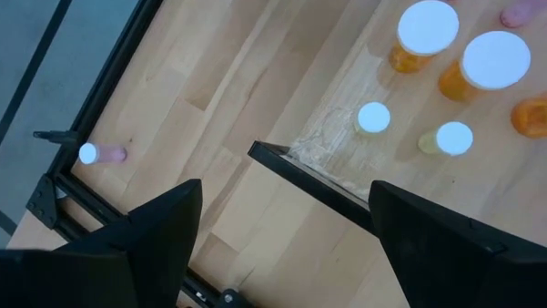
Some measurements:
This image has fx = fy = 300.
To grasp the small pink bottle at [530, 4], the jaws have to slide right.
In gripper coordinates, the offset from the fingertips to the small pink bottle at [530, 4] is 8.8 in right, 3.4 in up and 7.2 in forward.
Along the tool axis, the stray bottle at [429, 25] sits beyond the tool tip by 6.5 in.
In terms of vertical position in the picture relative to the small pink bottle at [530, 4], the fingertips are further down.
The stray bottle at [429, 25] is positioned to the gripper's right.
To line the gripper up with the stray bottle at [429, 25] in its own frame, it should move 5.2 in right and 2.7 in up.
